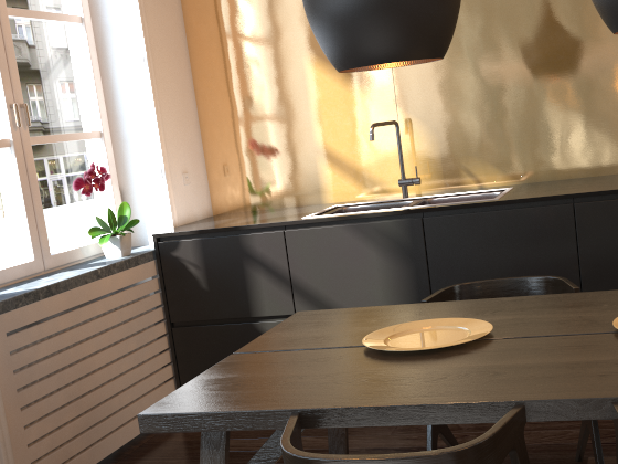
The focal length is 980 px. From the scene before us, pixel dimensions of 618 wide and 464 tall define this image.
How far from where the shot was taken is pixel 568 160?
455 cm

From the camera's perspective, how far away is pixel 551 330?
8.28ft

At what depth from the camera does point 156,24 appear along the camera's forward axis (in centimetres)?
482

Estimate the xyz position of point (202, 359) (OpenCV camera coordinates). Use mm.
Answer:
(-493, 593, 4548)

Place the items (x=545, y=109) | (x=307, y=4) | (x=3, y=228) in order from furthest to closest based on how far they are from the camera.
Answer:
(x=3, y=228), (x=545, y=109), (x=307, y=4)

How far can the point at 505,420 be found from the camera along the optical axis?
1.88 metres

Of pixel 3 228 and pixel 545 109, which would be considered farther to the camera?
pixel 3 228

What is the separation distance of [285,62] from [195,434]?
189 cm

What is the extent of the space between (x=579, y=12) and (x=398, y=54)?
235 cm

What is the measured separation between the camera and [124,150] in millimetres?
4782

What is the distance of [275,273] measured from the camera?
4.36 m

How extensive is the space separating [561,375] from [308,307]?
7.54 ft

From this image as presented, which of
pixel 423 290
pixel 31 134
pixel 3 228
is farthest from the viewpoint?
pixel 31 134

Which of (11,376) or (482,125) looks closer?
(11,376)

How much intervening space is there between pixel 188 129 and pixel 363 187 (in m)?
0.94

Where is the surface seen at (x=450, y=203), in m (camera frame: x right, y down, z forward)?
(0.60, -0.12, 4.11)

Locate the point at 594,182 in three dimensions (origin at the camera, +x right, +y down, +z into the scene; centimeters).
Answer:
(125, -22, 421)

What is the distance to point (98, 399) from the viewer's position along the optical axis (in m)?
4.02

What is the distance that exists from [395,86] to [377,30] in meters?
2.44

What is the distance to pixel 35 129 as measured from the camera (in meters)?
49.3

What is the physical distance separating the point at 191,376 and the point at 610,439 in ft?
6.46

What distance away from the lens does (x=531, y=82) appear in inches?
179
